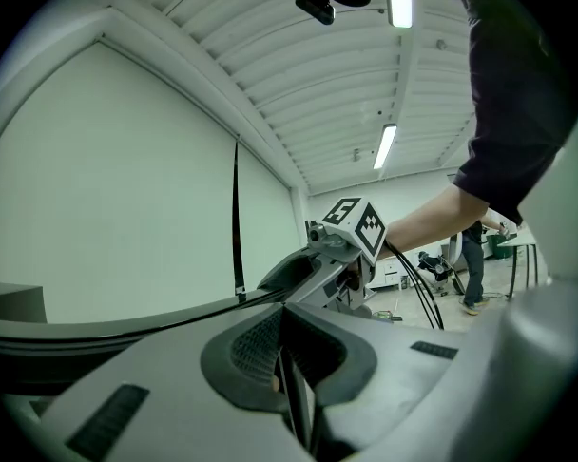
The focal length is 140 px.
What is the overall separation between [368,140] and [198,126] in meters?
2.727

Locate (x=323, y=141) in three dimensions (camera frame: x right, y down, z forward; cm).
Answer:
(62.0, -158.8, 228.0)

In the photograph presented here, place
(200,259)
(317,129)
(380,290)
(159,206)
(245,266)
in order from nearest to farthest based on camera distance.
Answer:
(159,206), (200,259), (245,266), (317,129), (380,290)

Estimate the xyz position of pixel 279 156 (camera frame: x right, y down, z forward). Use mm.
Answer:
(-146, -1256, 2258)

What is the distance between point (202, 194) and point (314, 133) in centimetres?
200.1

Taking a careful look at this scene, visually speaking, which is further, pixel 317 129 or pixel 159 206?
pixel 317 129

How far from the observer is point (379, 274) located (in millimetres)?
2927

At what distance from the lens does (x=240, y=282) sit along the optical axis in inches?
51.50

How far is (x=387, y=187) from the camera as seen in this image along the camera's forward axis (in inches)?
131.08

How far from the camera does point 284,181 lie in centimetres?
288.9

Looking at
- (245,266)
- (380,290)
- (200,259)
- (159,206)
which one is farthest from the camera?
(380,290)

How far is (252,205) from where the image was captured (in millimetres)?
1706

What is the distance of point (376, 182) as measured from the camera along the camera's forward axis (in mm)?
3450

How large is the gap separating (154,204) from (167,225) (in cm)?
15.7

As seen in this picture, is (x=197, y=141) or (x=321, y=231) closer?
(x=321, y=231)

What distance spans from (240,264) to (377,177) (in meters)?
3.868

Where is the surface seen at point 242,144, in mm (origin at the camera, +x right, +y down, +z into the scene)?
(-597, -1146, 1671)

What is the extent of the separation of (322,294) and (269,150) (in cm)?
223.3

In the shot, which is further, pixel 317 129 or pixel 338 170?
pixel 338 170

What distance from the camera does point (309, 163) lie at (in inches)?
115.44

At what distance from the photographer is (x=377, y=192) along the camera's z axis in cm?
340.3

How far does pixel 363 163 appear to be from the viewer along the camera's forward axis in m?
3.011

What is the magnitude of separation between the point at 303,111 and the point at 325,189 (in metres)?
2.334
